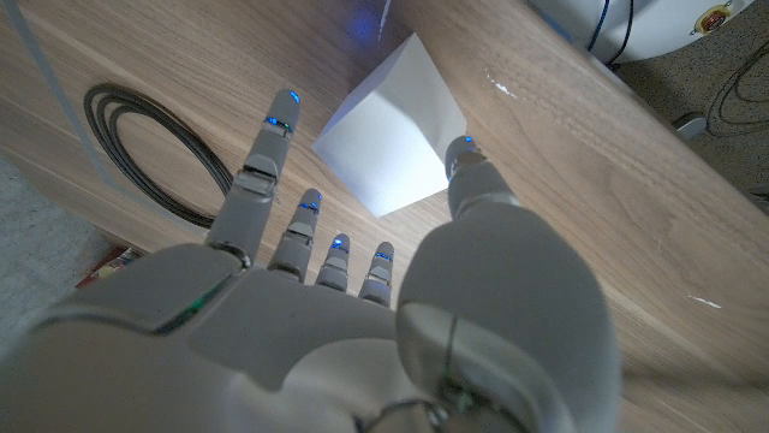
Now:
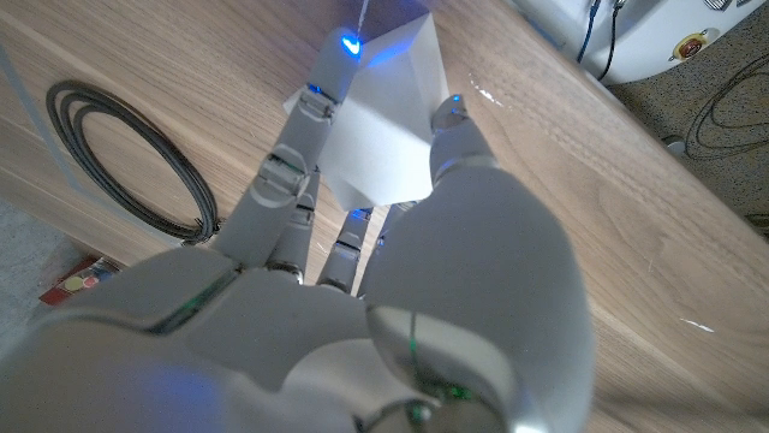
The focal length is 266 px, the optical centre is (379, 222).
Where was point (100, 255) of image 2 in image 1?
[128, 246]
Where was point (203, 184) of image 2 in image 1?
[230, 177]
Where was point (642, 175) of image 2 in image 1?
[651, 159]
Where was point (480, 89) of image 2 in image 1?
[495, 83]
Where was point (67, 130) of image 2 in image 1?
[103, 130]
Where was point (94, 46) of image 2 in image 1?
[129, 51]
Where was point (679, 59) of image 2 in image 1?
[701, 33]
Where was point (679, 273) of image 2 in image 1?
[687, 252]
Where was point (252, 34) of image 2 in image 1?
[279, 36]
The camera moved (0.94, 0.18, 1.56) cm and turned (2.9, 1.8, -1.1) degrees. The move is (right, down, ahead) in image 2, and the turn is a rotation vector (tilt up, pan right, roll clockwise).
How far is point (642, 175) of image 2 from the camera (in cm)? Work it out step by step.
In image 1: (651, 159)
Lens distortion: small
Corrected for the turn = (651, 159) rotated by (-2.9, -1.8, 1.1) degrees = (633, 180)
Shift in x = 633 − 642 = -9 px, too small to triangulate
Estimated depth ≈ 16.5 cm
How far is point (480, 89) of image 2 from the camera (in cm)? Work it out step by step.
In image 1: (495, 83)
Lens distortion: small, but non-square pixels can throw off triangulation
Estimated depth ≈ 16.0 cm
